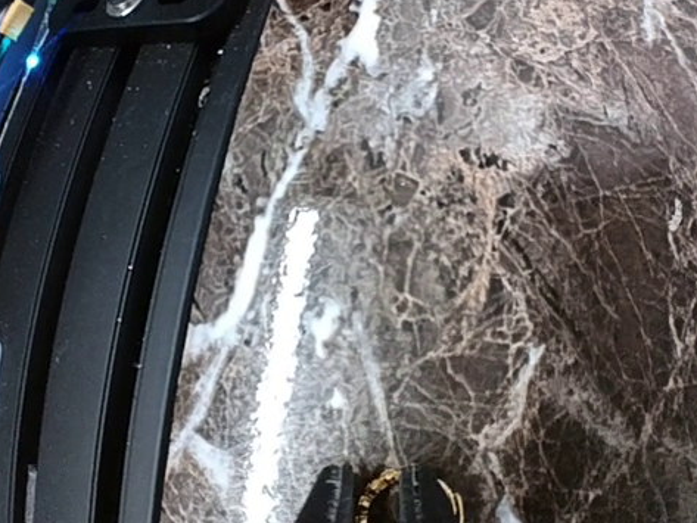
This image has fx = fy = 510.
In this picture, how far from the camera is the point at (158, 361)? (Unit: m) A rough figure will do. It's 0.11m away.
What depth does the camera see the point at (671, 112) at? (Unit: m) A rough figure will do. 0.11m from the camera.
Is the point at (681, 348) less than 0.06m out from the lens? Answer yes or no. no
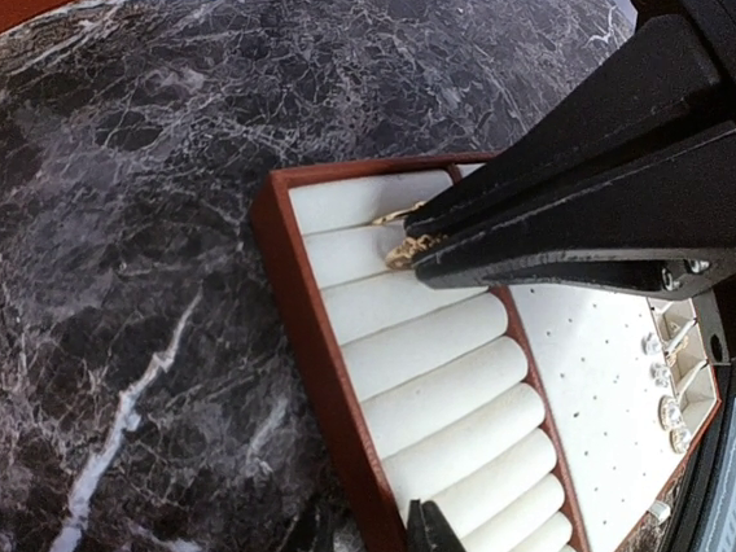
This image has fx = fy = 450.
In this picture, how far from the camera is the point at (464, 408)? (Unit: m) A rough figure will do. It's 0.11m away.
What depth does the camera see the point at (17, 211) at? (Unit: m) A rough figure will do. 0.09m from the camera.
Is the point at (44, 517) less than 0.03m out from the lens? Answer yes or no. no
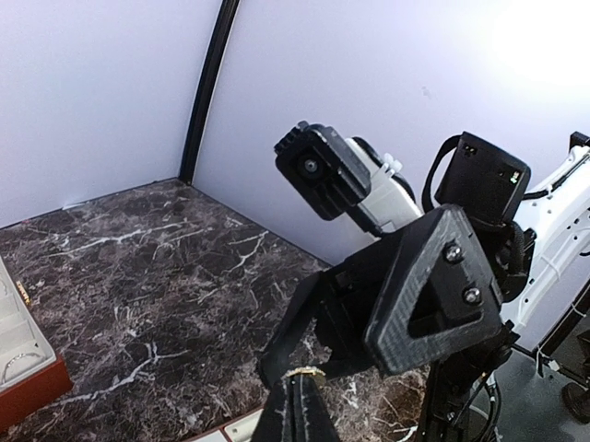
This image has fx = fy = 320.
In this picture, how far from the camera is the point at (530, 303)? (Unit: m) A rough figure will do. It's 0.32m away.
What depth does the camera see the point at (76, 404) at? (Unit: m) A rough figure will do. 0.24m from the camera.
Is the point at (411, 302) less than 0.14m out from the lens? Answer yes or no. yes
